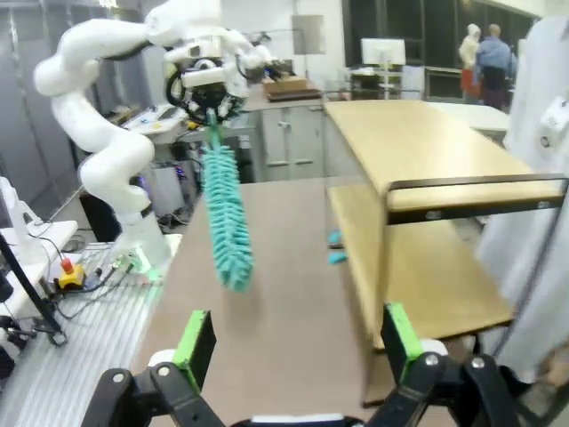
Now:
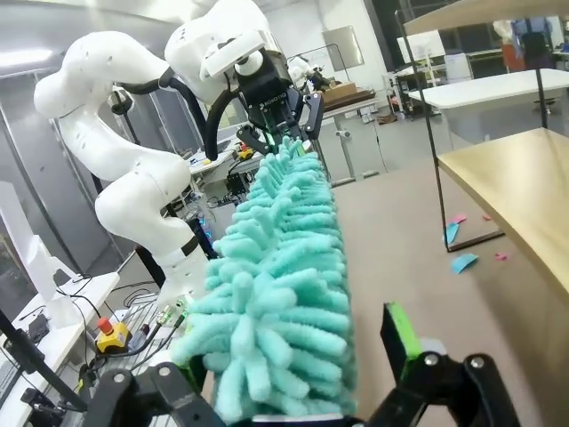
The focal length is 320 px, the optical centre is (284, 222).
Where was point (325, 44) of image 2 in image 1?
[292, 28]
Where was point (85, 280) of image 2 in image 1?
[46, 224]
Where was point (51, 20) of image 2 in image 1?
out of view
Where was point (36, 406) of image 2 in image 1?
[10, 330]
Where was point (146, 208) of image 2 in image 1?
[120, 179]
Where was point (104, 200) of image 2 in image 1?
[89, 169]
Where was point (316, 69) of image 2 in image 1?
[274, 61]
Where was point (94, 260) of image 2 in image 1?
[34, 198]
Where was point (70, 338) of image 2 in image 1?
[36, 274]
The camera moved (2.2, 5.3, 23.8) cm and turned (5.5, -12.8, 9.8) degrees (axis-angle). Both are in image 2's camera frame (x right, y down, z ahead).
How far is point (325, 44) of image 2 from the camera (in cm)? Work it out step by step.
Same point in image 1: (292, 28)
Lens distortion: too large to triangulate
Depth by eye ≈ 492.0 cm
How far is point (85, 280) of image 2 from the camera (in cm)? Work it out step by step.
Same point in image 1: (46, 224)
Lens distortion: too large to triangulate
Depth by eye ≈ 95.0 cm
